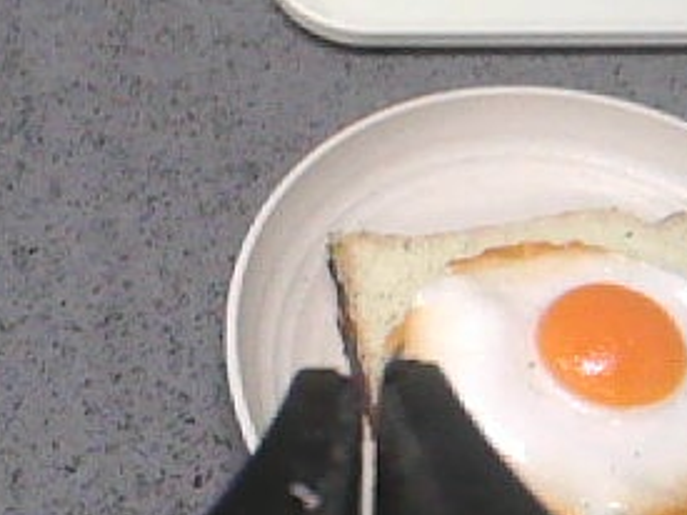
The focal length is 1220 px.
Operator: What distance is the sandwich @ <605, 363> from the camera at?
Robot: 332 mm.
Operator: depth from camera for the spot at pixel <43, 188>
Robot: 382 mm.
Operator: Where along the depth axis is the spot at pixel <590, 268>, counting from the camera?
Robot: 354 mm.
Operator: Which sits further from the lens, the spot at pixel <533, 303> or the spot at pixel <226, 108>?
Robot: The spot at pixel <226, 108>.
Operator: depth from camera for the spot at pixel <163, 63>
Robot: 421 mm.
